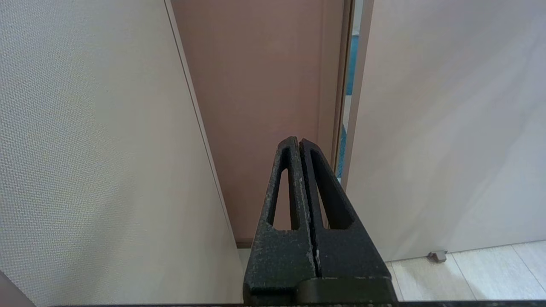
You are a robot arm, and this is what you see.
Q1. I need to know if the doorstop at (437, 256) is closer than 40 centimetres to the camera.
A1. nope

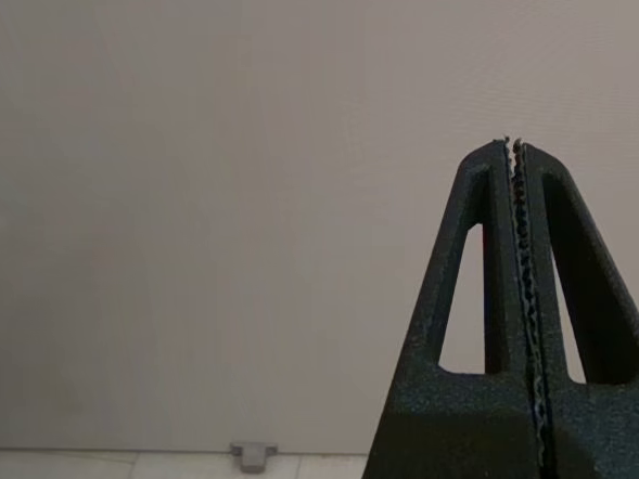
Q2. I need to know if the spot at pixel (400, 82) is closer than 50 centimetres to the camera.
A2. yep

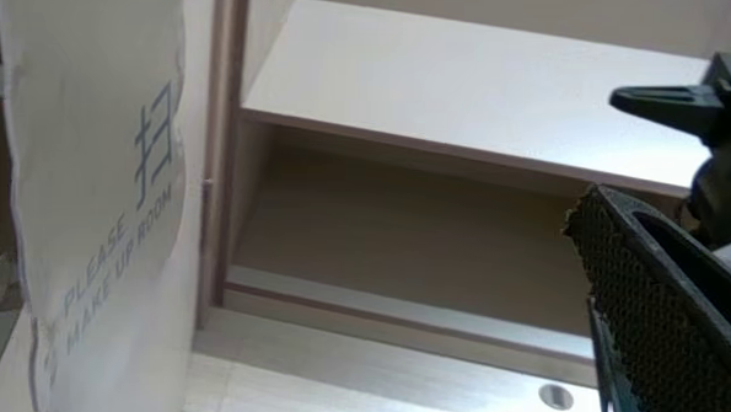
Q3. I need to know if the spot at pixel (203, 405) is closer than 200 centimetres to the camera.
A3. yep

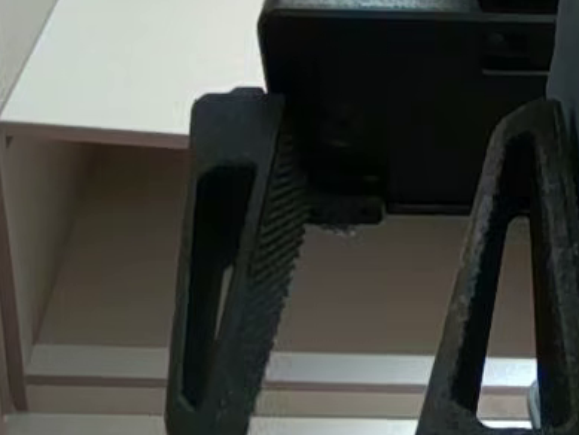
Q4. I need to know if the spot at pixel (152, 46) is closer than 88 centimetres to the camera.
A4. nope

